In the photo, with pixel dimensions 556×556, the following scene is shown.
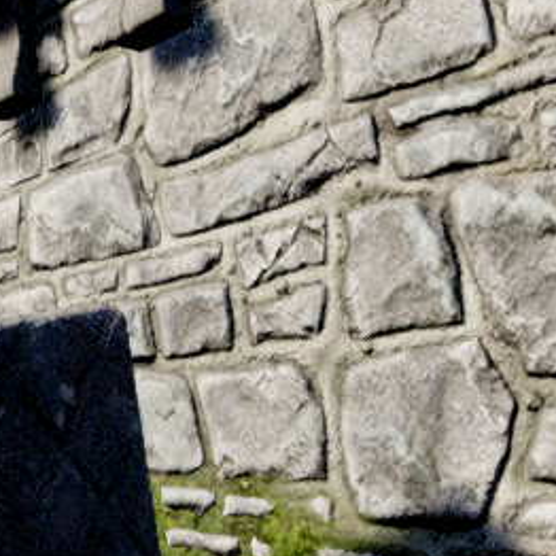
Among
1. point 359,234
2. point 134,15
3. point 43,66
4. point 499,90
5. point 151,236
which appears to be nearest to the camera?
point 499,90

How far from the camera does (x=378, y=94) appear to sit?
85.1 inches

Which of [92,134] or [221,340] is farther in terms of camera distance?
[92,134]

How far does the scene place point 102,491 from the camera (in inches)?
67.8

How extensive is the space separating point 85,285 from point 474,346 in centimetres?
176

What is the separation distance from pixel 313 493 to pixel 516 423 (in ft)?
2.54

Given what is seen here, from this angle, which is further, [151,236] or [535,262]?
[151,236]

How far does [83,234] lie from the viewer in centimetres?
306

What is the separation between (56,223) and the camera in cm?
317

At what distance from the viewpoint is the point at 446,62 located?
202cm

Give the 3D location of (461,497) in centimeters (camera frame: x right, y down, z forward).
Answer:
(54, 63, 216)

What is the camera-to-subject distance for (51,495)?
5.28ft

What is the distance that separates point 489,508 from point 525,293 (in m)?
0.64

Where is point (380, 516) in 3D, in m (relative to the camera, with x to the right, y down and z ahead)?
(0.32, 0.74, 2.32)

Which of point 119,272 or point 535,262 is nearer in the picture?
point 535,262

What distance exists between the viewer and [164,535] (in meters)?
2.91

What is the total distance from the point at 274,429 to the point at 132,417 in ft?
2.68

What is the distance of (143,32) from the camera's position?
2.56 metres

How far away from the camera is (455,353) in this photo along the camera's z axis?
211 cm

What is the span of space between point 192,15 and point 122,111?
0.54m

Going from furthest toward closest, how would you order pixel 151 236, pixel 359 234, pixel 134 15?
pixel 151 236 > pixel 134 15 > pixel 359 234

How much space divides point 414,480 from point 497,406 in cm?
37

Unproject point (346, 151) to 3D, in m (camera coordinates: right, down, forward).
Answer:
(0.23, -0.43, 2.25)
